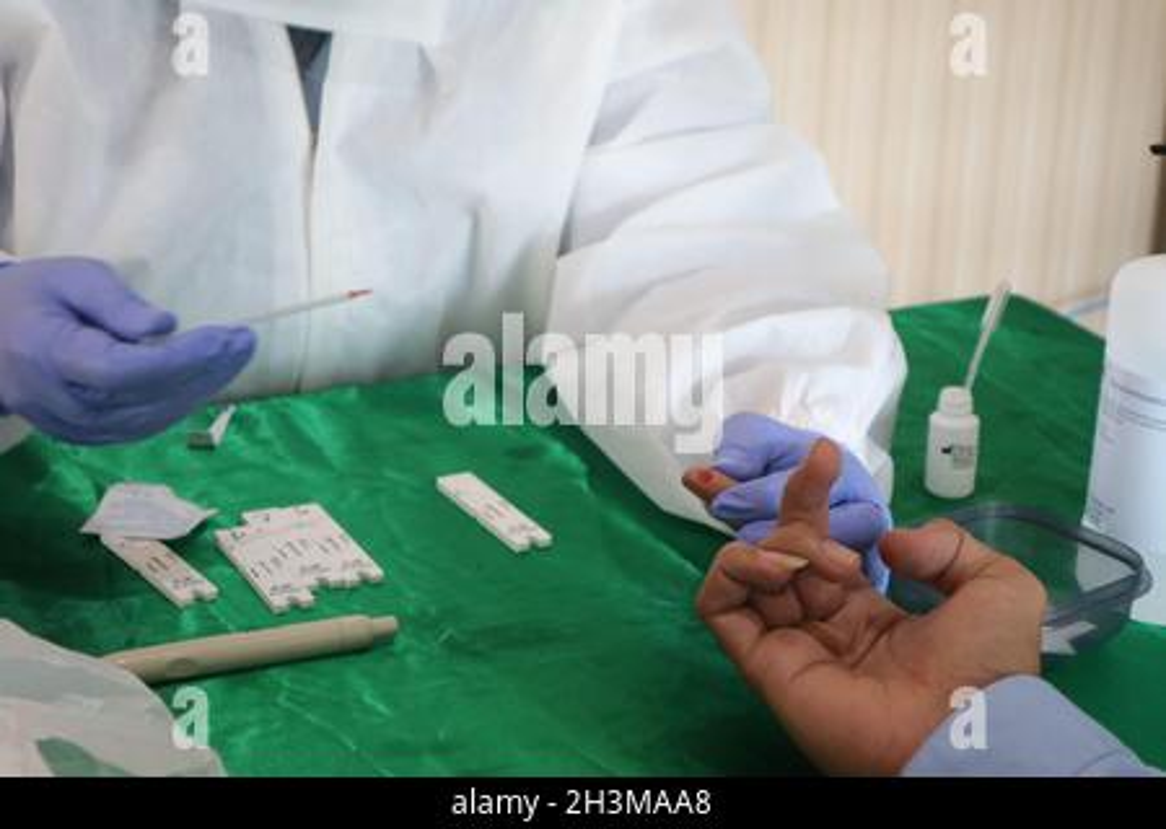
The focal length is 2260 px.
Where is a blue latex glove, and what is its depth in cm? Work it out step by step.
Position in the image: (768, 477)
Edge pixels: (719, 449), (882, 534)
Apparent span = √((882 − 719)² + (534 − 449)²) = 184 px
Physical span ≈ 8.0 cm
Distance from the camera = focal length × physical span / apparent span = 2260 × 8.0 / 184 = 98.3 cm
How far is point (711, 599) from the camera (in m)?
0.931
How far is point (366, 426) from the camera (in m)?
1.171
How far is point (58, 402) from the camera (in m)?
0.988
